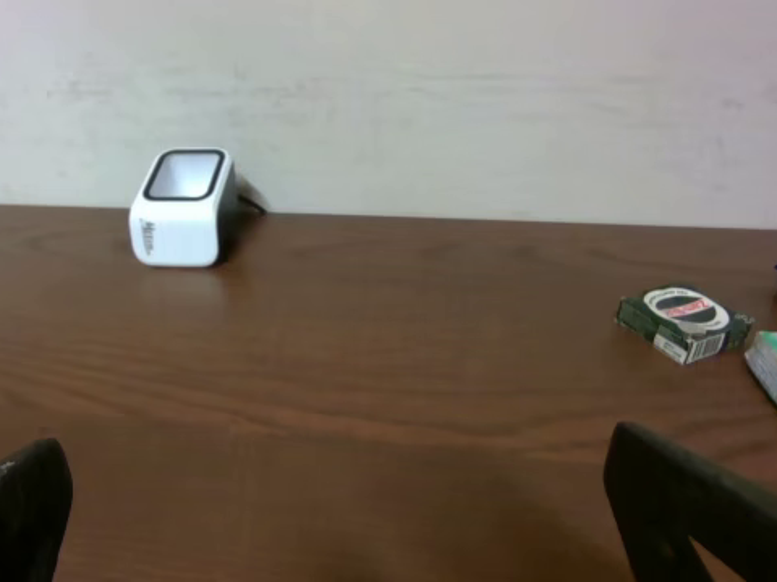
[request] How far off are the gripper fingertips from the dark green Zam-Buk box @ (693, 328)?
[reply] 38.5 centimetres
